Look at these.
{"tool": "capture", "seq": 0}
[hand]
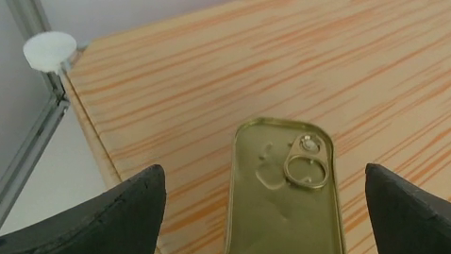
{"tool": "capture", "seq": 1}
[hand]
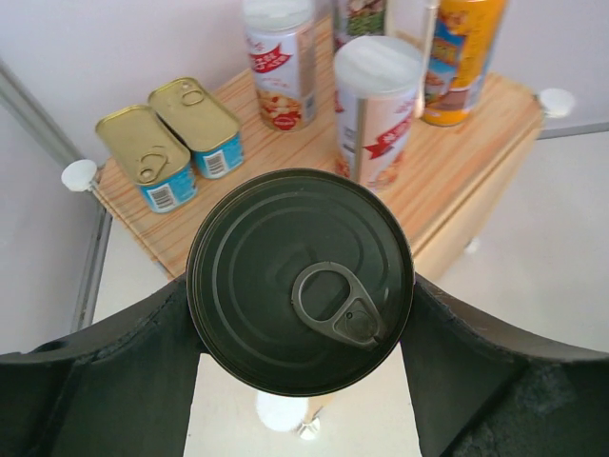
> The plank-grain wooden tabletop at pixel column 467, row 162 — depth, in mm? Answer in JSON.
{"answer_mm": 360}
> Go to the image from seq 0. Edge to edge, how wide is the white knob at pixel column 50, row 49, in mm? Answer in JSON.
{"answer_mm": 38}
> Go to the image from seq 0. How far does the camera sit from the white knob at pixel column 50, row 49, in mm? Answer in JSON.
{"answer_mm": 270}
